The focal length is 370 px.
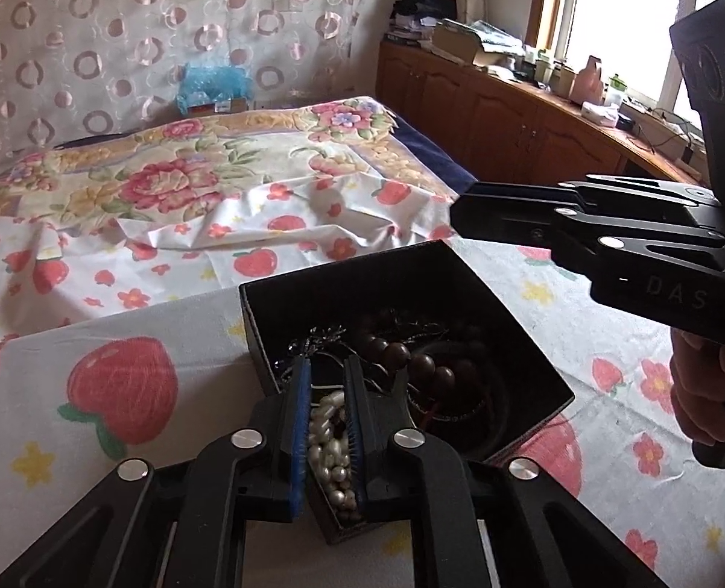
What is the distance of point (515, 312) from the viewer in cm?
27.5

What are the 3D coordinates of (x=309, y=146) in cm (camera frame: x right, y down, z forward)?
(-15.7, -44.9, 105.6)

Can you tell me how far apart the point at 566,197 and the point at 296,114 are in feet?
4.074

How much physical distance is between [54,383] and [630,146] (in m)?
1.470

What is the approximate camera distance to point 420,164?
3.452ft

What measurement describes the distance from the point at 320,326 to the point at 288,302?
3.0 centimetres

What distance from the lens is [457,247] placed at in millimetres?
323

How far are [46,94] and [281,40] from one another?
1258 millimetres

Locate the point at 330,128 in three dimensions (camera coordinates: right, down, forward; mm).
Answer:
(-102, -562, 1168)

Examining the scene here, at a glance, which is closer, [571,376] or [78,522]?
[78,522]

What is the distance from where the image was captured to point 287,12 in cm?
146.9

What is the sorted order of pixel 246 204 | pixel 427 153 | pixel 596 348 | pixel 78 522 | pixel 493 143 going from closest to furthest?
1. pixel 78 522
2. pixel 596 348
3. pixel 246 204
4. pixel 427 153
5. pixel 493 143

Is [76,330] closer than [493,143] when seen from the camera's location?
Yes

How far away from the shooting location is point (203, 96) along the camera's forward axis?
1.521m

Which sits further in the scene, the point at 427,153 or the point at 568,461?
the point at 427,153

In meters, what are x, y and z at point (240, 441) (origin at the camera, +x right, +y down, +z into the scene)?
(-0.027, 0.034, 0.076)

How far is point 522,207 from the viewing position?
0.422ft

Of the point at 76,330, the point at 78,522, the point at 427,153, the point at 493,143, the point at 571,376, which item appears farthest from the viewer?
the point at 493,143

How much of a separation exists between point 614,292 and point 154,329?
245 mm

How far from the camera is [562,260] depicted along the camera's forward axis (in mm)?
109

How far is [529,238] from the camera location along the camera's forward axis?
12.8 centimetres

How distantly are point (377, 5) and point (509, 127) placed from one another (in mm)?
1104

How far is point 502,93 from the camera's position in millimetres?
1312
